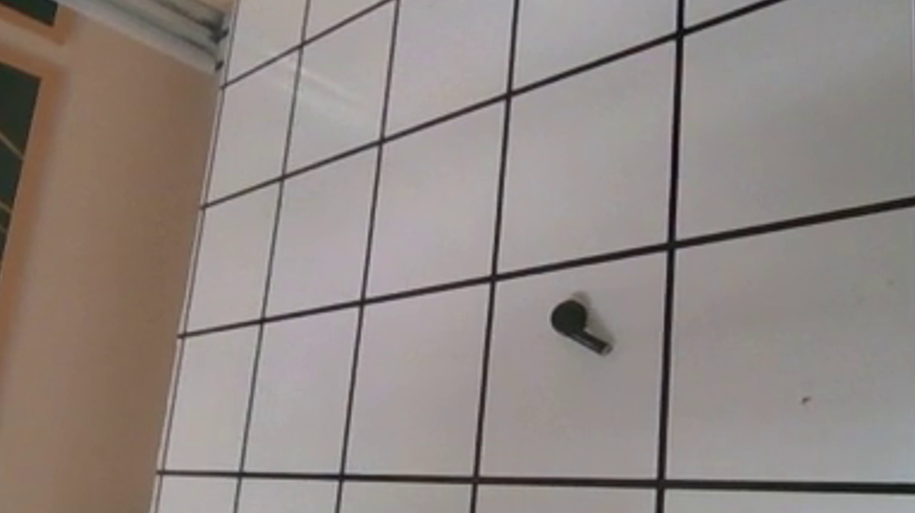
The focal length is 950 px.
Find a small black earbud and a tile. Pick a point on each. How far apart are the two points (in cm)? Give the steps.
Small black earbud: pixel (569, 318), depth ≈ 41.9 cm
Tile: pixel (796, 325), depth ≈ 34.9 cm
Offset across the image ≈ 7.2 cm
Depth offset = 41.9 - 34.9 = 7.0 cm
Distance = √(offset across the image² + depth offset²) = √(7.2² + 7.0²) = 10.0 cm
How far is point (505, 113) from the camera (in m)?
0.492
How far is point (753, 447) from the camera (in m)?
0.350
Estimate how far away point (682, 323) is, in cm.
38.5
